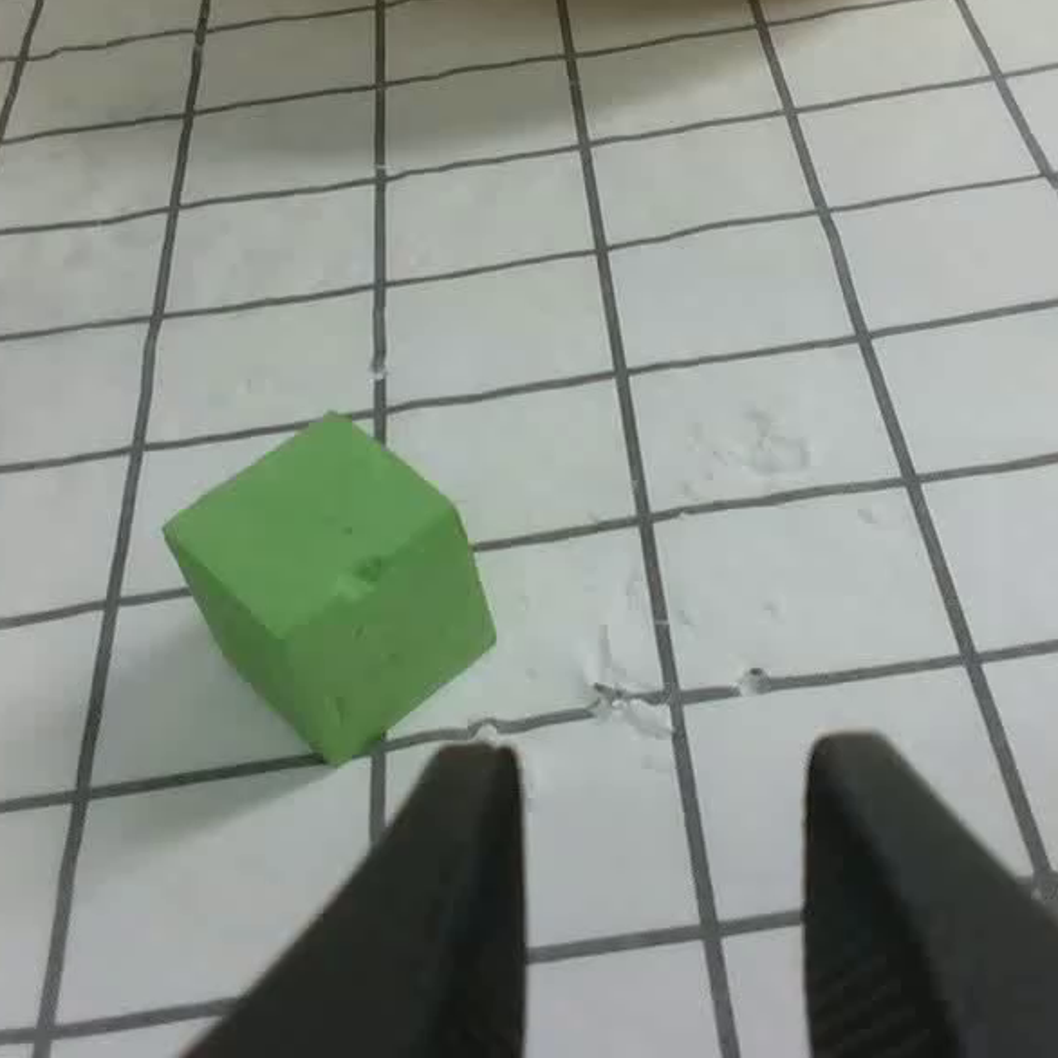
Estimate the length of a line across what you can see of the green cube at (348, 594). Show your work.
True span ~ 4.7 cm
Edges: (258, 459), (421, 704)
Span in the image = sqrt((421 - 258)**2 + (704 - 459)**2) = 294 px
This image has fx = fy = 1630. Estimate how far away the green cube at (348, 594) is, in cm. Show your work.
Depth = focal length * true span / span in the image = 1630 * 4.7 / 294 = 26.1 cm
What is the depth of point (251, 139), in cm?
39.6
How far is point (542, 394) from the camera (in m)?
0.32
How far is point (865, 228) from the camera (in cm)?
33.9
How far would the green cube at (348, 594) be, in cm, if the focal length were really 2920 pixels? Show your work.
Depth = focal length * true span / span in the image = 2920 * 4.7 / 294 = 46.7 cm
